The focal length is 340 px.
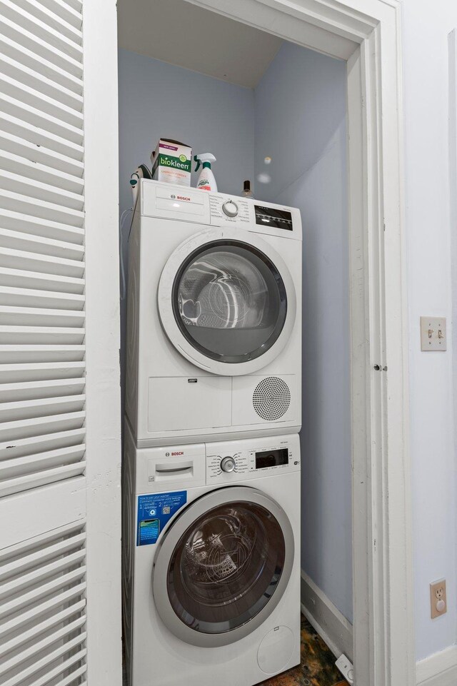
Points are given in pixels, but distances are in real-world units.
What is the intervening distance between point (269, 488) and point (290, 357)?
1.57 ft

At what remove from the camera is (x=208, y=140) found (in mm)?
2021

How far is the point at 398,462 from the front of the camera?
1043 millimetres

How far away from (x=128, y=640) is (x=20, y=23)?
163 cm

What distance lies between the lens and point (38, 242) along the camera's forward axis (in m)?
0.63

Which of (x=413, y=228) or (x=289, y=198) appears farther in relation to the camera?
(x=289, y=198)

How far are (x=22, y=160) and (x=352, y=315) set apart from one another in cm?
99

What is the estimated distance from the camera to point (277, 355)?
1.26 metres

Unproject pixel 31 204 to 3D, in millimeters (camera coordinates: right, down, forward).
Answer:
(-358, -252, 624)

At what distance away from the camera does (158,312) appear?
1105 millimetres

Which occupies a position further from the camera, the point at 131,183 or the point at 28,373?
the point at 131,183

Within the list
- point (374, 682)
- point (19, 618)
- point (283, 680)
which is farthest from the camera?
point (283, 680)

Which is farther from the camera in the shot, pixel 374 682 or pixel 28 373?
pixel 374 682

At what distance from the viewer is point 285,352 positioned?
1292 millimetres

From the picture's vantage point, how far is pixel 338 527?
52.4 inches

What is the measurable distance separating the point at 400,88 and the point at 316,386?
1.09m

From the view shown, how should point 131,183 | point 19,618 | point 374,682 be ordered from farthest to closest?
point 131,183, point 374,682, point 19,618

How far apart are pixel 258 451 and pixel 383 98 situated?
1.21 m

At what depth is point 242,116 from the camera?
212 cm

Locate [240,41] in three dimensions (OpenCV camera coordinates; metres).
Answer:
(0.07, -1.58, 1.80)

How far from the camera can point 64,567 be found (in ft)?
2.14

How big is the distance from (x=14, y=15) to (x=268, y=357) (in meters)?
1.03

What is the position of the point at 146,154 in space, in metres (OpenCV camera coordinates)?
(-0.45, -1.03, 1.88)
